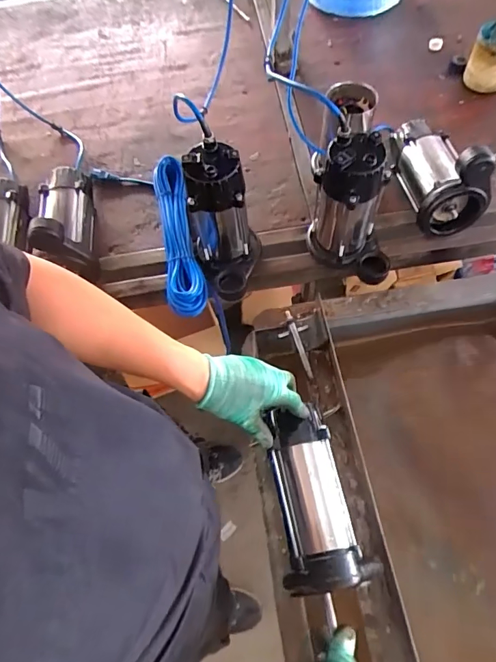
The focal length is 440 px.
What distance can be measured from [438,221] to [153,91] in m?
0.735

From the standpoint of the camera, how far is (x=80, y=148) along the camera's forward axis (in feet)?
3.260

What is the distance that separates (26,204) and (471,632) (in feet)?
3.618

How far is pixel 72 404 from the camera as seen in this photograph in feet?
1.021

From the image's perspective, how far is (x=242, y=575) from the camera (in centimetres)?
134.2

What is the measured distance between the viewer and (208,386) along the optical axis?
0.522 meters

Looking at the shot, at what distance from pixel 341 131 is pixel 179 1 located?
2.914ft

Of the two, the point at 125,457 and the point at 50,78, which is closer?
the point at 125,457

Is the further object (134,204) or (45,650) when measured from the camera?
(134,204)

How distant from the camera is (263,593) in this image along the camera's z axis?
53.15 inches

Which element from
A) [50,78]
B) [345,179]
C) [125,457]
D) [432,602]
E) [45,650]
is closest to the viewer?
[45,650]

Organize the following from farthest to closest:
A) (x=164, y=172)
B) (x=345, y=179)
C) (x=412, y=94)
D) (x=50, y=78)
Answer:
(x=50, y=78) → (x=412, y=94) → (x=164, y=172) → (x=345, y=179)

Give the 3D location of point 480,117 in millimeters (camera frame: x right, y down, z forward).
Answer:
(496, -454, 935)

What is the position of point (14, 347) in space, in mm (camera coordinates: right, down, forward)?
(-151, 10, 285)

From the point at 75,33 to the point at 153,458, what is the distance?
1.248 m

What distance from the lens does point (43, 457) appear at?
0.270m

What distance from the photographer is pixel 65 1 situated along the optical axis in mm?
1241

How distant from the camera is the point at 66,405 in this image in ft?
0.999

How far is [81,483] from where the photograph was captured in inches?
11.75

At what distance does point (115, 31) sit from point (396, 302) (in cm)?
105.1

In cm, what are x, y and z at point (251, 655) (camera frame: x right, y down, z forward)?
(1.1, 91.0, 123.1)

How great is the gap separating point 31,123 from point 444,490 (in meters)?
1.166

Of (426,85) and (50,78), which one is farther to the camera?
(50,78)
